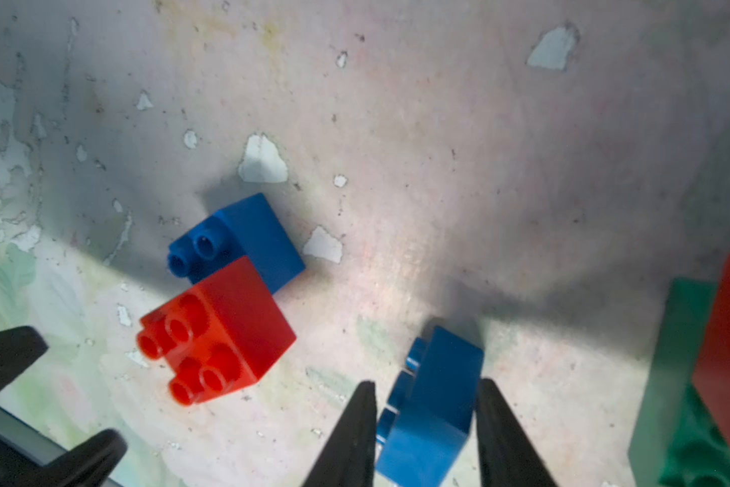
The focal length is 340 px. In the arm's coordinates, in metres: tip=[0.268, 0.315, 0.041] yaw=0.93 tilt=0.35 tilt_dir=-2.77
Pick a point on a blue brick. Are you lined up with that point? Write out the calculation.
Blue brick: at (240, 232)
Going straight down, the gripper lands at: (417, 389)
Gap right in the image ≈ -0.064 m
Gap up in the image ≈ 0.034 m
Image right, in the arm's axes = (cos(yaw), sin(yaw)) = (cos(0.93), sin(0.93)) = (0.598, 0.802)
Image up, in the arm's axes = (-sin(yaw), cos(yaw)) = (-0.802, 0.598)
Move = gap right × image right + gap up × image up = -0.064 × (0.598, 0.802) + 0.034 × (-0.802, 0.598) = (-0.066, -0.031) m
New position = tip + move = (0.268, 0.315) + (-0.066, -0.031) = (0.202, 0.284) m
Distance to move = √((-0.066)² + (-0.031)²) = 0.073 m
Lined up (within 0.02 m)? 0.073 ≥ 0.02, so no
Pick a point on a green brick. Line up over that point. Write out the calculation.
Green brick: at (679, 454)
Going straight down, the gripper lands at: (417, 389)
Gap right in the image ≈ 0.067 m
Gap up in the image ≈ -0.008 m
Image right, in the arm's axes = (cos(yaw), sin(yaw)) = (cos(0.93), sin(0.93)) = (0.598, 0.802)
Image up, in the arm's axes = (-sin(yaw), cos(yaw)) = (-0.802, 0.598)
Move = gap right × image right + gap up × image up = 0.067 × (0.598, 0.802) + (-0.008) × (-0.802, 0.598) = (0.046, 0.049) m
New position = tip + move = (0.268, 0.315) + (0.046, 0.049) = (0.314, 0.364) m
Distance to move = √(0.046² + 0.049²) = 0.067 m
Already lined up (within 0.02 m)? 0.067 ≥ 0.02, so no
